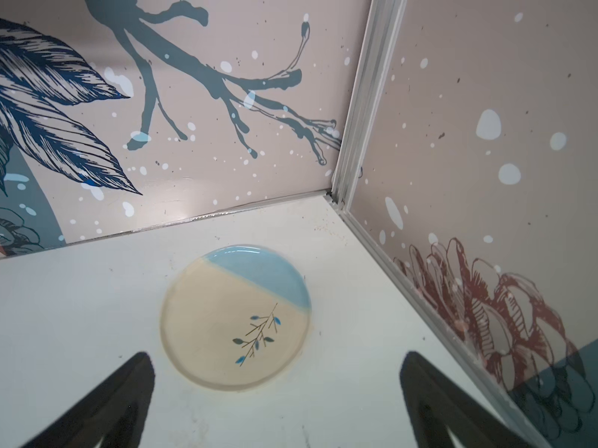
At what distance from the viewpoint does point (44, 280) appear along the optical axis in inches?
13.53

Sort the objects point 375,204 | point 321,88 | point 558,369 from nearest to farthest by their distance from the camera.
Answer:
point 558,369 < point 321,88 < point 375,204

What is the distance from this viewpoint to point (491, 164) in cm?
35.7

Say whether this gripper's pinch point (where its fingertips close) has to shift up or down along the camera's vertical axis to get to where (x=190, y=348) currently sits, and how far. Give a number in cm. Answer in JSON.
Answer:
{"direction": "down", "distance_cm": 9.6}

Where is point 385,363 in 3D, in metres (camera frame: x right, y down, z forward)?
(0.109, 0.167, 0.337)

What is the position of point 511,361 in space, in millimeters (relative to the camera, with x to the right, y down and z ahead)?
(292, 178, 379)

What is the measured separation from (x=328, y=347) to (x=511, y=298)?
254 mm

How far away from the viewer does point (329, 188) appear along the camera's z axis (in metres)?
0.688

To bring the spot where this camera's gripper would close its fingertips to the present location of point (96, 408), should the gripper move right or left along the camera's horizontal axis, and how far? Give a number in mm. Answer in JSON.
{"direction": "left", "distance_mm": 46}

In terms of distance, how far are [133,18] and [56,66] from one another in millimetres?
121

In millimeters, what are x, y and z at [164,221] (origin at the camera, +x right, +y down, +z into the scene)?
(-280, -4, 499)

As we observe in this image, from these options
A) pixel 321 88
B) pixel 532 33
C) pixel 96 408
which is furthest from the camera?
pixel 321 88

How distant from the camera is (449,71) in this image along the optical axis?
1.249 ft

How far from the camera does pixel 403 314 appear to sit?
0.395 m

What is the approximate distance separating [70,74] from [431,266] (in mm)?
631

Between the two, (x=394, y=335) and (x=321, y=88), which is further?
(x=321, y=88)

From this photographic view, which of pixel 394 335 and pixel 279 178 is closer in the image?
pixel 394 335

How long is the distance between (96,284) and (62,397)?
144 mm

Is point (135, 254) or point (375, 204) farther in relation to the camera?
point (375, 204)

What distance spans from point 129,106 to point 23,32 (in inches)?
5.09

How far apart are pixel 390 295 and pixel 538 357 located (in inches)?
7.11

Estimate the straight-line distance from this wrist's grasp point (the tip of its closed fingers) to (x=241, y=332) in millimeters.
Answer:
256

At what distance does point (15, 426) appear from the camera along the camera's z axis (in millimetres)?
229

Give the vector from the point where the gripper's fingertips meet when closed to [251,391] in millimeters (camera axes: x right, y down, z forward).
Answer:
(-48, 130, 193)

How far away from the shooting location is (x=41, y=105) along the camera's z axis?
12.82 inches

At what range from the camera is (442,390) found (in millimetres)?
78

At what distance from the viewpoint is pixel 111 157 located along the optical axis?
402mm
